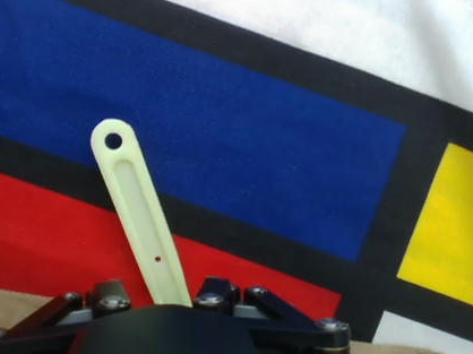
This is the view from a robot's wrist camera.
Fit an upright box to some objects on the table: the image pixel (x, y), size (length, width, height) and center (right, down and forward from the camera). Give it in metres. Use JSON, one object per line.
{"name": "pale yellow plastic handle", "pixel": [123, 170], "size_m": [0.110, 0.024, 0.015], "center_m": [-0.052, 0.021, 0.282]}

